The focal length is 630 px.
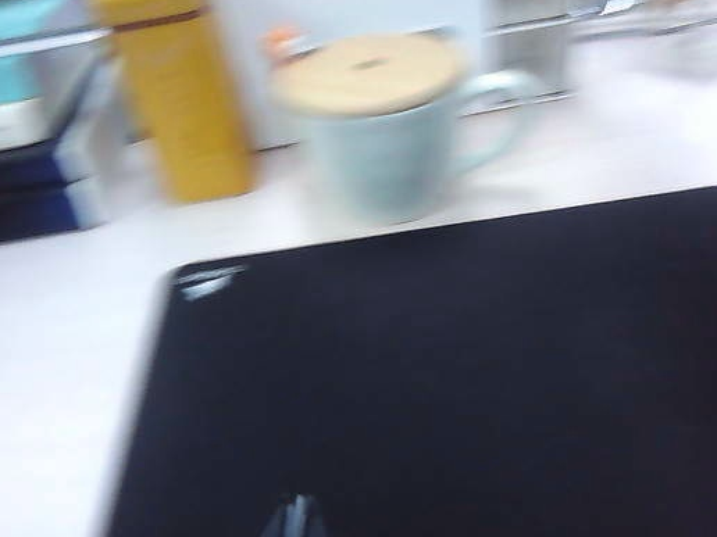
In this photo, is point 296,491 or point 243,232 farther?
point 243,232

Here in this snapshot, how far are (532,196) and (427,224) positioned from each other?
2.44 inches

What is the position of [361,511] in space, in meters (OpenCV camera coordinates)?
(0.001, 0.083, 0.219)

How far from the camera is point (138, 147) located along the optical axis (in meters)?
0.475

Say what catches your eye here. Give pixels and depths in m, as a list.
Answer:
- yellow tin (172, 74): 0.340 m
- black mat (484, 386): 0.252 m
- lidded mug (381, 124): 0.298 m

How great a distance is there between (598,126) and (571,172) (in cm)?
5.8

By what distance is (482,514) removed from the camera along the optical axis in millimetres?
213

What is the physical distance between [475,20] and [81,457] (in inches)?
12.68

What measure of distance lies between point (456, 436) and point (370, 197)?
0.140 meters

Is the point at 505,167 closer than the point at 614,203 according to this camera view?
No

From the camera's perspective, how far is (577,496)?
0.213 m

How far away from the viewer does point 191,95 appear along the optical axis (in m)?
0.350

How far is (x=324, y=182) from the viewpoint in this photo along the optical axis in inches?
13.81

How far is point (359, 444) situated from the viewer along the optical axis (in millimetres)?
240

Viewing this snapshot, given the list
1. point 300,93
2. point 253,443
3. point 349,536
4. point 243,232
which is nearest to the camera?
point 349,536

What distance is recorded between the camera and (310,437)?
24.6 centimetres

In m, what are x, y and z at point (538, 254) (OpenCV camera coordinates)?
(0.087, -0.007, 0.308)

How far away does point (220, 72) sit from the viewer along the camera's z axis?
0.356 metres
